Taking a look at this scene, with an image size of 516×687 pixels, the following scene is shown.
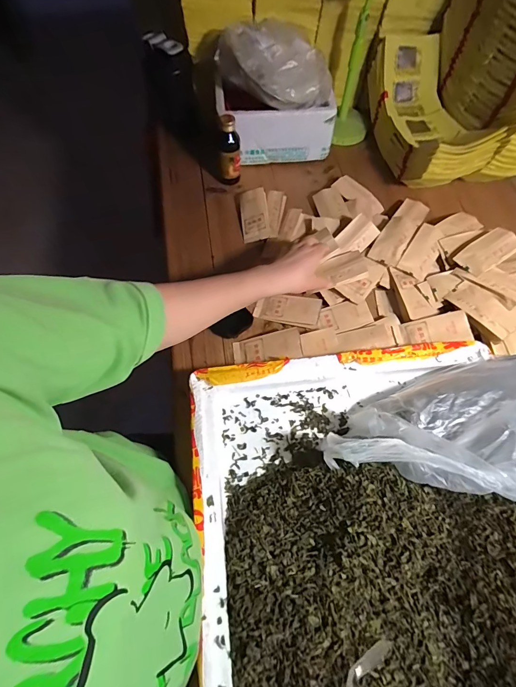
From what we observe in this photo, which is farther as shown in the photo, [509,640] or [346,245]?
[346,245]

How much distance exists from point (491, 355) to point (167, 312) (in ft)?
1.554

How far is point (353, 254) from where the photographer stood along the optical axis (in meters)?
0.604

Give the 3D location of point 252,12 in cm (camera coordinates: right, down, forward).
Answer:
(-0.8, -63.6, 67.3)

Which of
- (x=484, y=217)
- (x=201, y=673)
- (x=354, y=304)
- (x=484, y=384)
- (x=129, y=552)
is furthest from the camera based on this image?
(x=484, y=217)

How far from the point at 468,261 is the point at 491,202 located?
267 mm

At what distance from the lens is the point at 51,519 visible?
7.97 inches

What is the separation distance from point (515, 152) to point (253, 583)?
0.806 m

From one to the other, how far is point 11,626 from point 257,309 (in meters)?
0.482

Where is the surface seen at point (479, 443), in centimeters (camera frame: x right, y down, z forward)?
(25.9, 11.6, 39.3)

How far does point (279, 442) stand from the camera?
485mm

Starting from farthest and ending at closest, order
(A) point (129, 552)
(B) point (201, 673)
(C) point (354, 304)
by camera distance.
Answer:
(C) point (354, 304) → (B) point (201, 673) → (A) point (129, 552)

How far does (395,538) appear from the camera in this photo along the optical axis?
15.59 inches

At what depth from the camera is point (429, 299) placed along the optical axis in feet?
1.889

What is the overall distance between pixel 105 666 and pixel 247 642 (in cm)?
21.9

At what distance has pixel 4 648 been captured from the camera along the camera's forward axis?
0.170 metres

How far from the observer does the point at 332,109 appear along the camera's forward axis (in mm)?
663

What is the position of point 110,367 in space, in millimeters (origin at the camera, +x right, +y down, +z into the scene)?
(-143, 24, 345)

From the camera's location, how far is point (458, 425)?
42.7 cm

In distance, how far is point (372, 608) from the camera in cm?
38.9

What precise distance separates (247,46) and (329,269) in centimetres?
42.9

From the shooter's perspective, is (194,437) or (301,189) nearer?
(194,437)

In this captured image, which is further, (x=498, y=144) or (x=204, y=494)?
(x=498, y=144)
